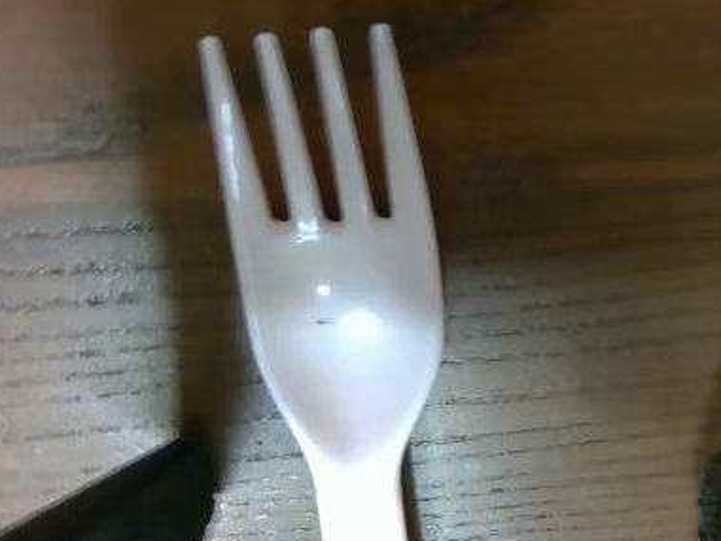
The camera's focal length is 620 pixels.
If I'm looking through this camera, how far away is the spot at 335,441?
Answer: ~3.6 inches
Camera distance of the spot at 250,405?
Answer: ~3.7 inches
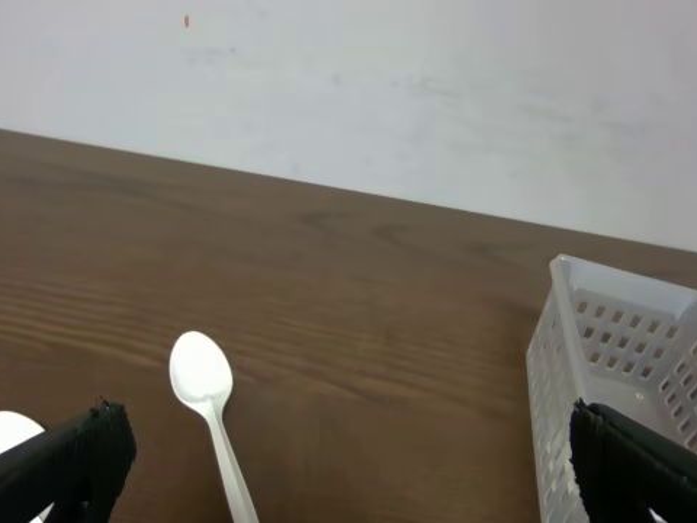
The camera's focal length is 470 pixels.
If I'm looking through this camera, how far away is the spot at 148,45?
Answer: ~21.1 inches
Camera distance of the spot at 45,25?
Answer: ~20.8 inches
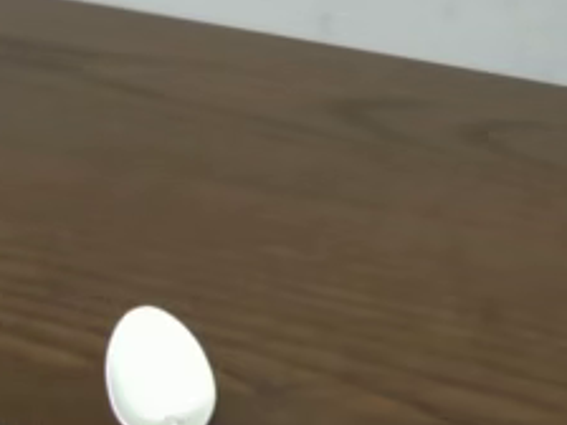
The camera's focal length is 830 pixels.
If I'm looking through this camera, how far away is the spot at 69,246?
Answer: ~15.5 inches
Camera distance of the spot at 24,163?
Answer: ~17.5 inches
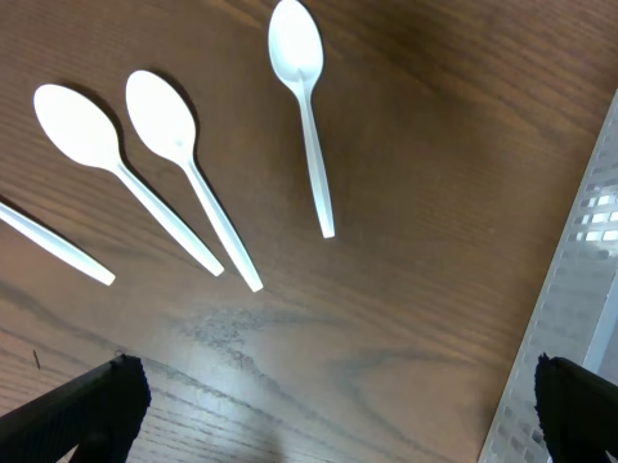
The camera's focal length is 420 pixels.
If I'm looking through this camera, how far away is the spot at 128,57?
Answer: ~11.9 inches
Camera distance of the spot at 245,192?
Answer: ~11.9 inches
